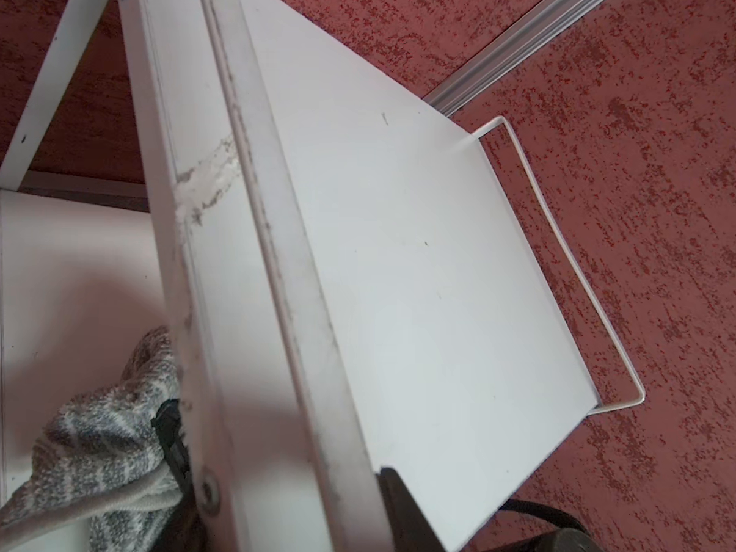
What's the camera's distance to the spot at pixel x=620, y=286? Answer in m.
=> Estimated at 0.540 m.
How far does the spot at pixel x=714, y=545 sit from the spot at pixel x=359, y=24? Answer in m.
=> About 0.631 m apart.
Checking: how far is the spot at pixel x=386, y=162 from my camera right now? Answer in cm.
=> It's about 17.9 cm away.
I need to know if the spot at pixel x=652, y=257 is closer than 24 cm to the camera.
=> No.
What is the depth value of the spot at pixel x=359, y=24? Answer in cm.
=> Looks like 42.4 cm.
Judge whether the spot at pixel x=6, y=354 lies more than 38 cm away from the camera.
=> No.
